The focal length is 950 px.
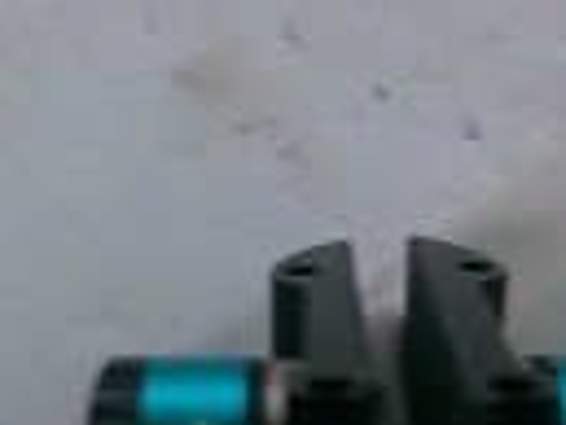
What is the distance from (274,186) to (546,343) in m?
0.043

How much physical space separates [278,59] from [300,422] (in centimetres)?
7.6

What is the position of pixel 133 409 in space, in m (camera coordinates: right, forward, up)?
(-0.013, 0.084, -0.018)

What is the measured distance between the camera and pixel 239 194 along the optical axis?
0.129 meters

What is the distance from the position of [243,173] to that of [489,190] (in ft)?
0.111

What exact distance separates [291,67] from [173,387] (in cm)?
7.0

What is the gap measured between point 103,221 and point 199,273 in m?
0.015

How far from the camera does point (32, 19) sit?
144 mm

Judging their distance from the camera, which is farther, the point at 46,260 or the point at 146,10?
the point at 146,10

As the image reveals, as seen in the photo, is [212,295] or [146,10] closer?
[212,295]

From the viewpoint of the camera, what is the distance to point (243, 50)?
0.144 m

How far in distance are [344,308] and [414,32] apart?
70 mm

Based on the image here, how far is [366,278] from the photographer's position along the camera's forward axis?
0.111 metres

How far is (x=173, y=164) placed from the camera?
0.131 m

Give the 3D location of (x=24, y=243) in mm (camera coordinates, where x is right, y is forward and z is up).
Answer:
(-33, 122, -4)

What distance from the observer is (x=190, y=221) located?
12.6cm

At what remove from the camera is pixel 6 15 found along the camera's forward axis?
14.5 cm

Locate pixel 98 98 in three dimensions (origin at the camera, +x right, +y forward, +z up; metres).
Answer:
(-0.026, 0.137, 0.016)

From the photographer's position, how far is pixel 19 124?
0.133 m

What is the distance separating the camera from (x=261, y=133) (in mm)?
135
